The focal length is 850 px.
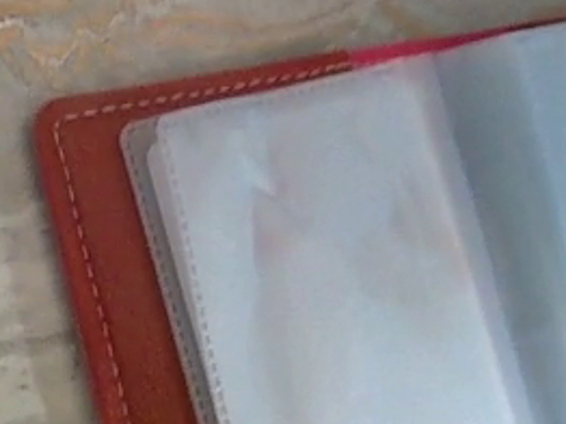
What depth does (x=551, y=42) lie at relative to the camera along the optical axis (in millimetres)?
162

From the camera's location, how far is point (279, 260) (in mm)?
134

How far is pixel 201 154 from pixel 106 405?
0.131ft

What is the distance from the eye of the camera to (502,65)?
0.516ft

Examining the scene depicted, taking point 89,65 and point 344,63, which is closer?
point 89,65

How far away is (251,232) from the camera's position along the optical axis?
0.132 m

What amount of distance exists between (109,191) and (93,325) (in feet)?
0.065

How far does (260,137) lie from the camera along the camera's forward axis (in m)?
0.135

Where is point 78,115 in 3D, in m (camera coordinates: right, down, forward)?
(-0.031, -0.014, 0.124)

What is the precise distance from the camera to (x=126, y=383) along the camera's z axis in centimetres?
12.4

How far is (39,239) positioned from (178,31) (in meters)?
0.042

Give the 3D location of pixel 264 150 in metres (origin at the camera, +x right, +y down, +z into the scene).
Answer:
(-0.003, -0.010, 0.135)

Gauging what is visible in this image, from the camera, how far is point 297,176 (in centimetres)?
13.8

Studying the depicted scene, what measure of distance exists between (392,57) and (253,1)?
28 mm

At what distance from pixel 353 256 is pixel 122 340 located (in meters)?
0.041

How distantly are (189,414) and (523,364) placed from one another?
6.4cm

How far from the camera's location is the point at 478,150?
0.157 meters

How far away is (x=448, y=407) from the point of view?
0.483 ft

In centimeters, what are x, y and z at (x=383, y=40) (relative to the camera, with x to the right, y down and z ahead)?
(1.9, -3.3, 16.2)
